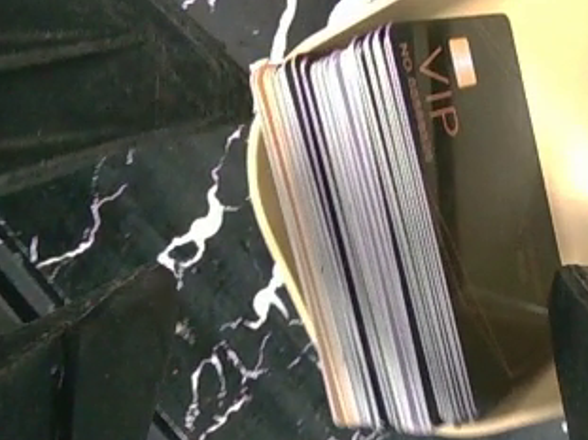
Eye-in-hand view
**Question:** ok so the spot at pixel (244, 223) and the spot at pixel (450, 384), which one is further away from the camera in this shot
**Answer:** The spot at pixel (244, 223).

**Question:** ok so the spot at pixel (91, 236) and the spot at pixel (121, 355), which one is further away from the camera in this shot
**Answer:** The spot at pixel (91, 236).

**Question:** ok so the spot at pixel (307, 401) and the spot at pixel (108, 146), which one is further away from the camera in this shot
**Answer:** The spot at pixel (307, 401).

